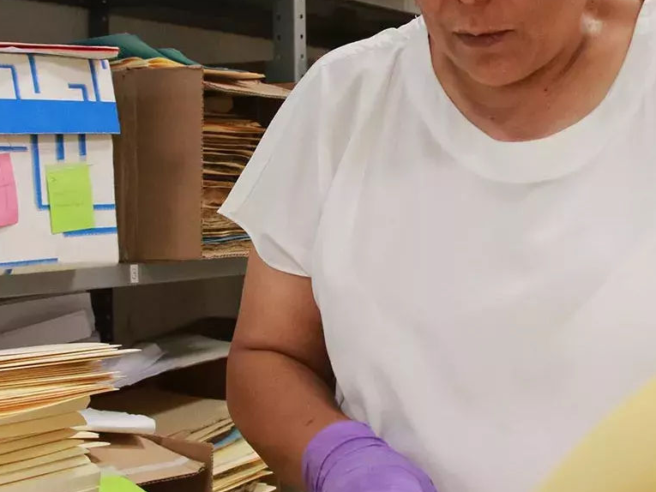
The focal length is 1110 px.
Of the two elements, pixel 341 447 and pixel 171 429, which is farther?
pixel 171 429

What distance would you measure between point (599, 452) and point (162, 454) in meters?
1.06

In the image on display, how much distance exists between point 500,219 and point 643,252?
139 millimetres

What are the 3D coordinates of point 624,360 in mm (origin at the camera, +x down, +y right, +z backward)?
(104, 269, -1008)

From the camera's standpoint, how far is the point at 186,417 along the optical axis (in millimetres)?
2001

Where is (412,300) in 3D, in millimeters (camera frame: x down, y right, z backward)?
(53, 83, -1085)

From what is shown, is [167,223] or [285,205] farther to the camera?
[167,223]

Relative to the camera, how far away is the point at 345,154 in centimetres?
117

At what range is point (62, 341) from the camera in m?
1.93

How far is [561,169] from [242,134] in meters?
1.03

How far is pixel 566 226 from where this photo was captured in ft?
3.45

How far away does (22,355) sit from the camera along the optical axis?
3.77ft

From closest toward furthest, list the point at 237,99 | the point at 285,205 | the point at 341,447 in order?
the point at 341,447 < the point at 285,205 < the point at 237,99

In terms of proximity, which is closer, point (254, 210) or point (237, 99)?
point (254, 210)

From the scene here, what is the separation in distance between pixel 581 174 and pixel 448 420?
269 millimetres

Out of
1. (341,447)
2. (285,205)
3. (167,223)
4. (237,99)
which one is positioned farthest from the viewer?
(237,99)

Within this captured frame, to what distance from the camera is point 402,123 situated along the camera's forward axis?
118 cm

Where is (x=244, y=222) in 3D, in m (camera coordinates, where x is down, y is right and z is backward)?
(-0.03, -0.09, -1.20)

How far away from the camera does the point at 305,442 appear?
3.51 feet

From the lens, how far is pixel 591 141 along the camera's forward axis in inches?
42.5

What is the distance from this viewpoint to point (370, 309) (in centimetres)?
109

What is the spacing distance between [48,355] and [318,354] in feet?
0.95

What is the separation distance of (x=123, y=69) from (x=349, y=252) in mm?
835
